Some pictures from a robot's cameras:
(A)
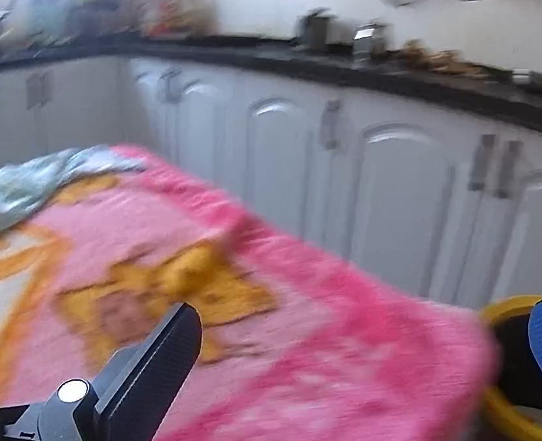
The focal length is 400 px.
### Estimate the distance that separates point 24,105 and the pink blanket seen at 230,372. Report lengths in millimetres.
1617

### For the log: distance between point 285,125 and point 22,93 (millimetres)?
1168

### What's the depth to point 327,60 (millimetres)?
1040

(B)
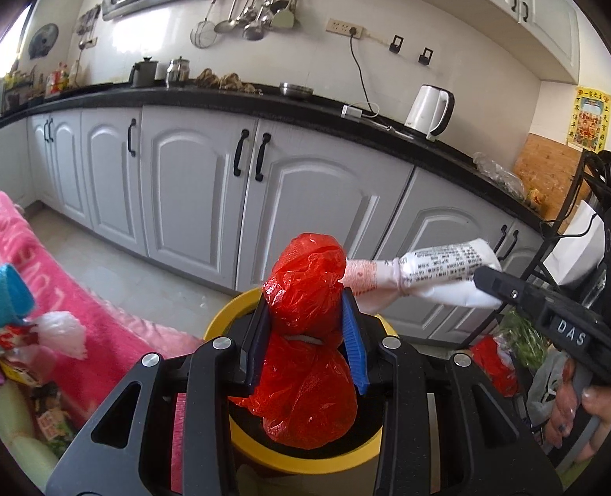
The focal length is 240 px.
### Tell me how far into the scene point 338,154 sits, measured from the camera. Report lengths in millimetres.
531

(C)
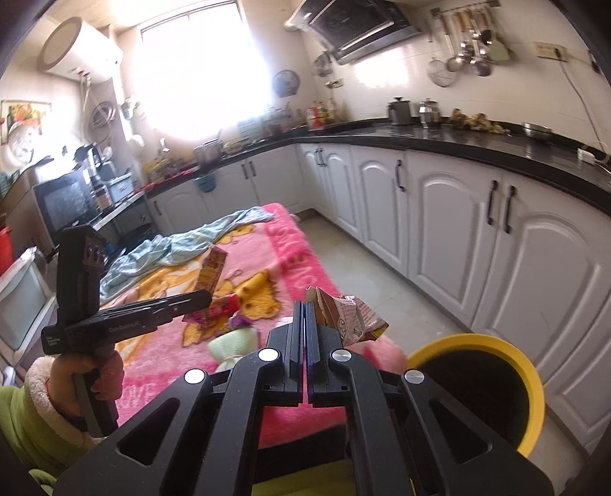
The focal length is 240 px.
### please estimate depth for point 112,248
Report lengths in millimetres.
1053

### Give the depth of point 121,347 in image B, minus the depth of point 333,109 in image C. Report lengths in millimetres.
-1703

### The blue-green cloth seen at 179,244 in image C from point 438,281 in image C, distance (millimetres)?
974

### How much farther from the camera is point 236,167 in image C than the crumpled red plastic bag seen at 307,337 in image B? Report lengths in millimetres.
1582

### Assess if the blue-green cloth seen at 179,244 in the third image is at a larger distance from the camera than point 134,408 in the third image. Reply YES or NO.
YES

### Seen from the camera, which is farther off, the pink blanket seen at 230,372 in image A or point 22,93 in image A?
point 22,93 in image A

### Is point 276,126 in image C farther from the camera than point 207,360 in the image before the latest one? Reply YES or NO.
YES

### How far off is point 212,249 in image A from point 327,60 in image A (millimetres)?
769

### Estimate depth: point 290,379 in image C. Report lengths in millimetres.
72

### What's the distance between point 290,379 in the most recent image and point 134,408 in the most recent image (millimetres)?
395

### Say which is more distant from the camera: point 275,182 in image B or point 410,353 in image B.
point 275,182 in image B

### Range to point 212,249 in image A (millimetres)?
472

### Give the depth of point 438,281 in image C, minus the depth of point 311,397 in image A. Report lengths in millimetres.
520

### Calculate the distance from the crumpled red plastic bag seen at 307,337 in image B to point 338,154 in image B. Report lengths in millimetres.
499

